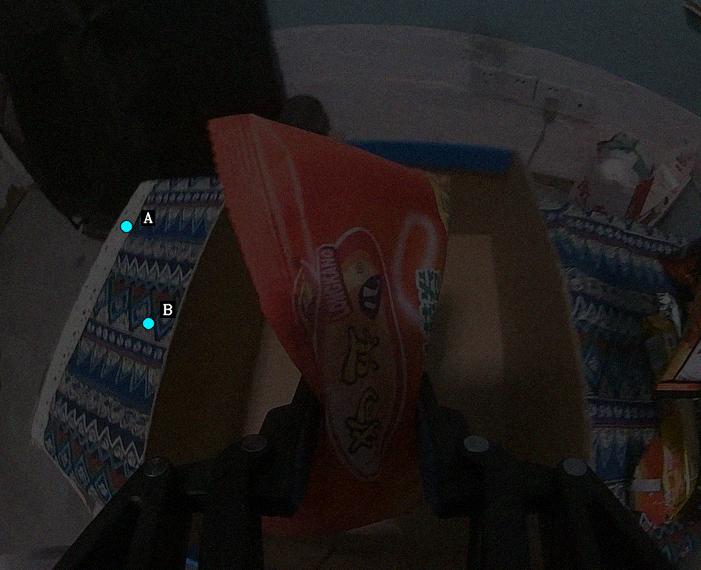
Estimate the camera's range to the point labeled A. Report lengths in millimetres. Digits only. 388
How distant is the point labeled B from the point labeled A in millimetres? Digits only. 167
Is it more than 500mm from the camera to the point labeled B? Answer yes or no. no
